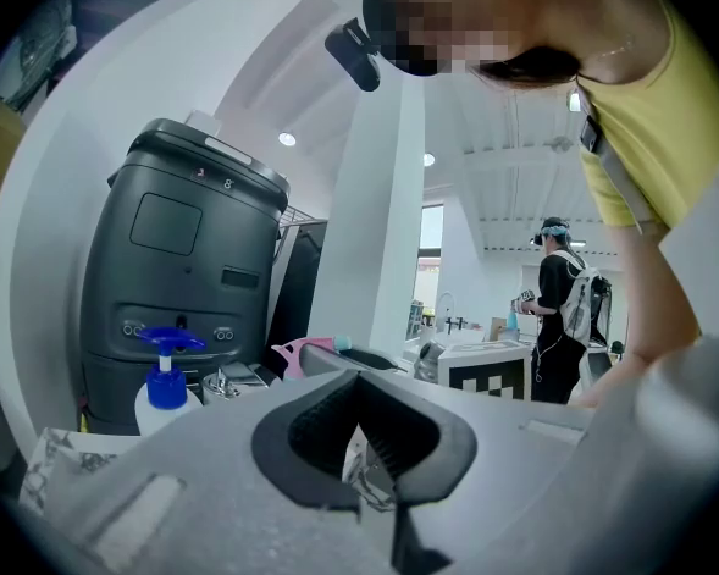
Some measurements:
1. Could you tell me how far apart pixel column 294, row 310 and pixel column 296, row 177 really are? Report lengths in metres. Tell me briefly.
About 6.02m, straight-line.
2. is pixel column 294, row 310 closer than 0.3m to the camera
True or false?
false
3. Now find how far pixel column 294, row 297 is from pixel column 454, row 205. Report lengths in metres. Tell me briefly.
It's about 5.86m.
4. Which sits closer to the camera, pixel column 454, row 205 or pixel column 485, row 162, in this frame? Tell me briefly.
Pixel column 485, row 162 is in front.
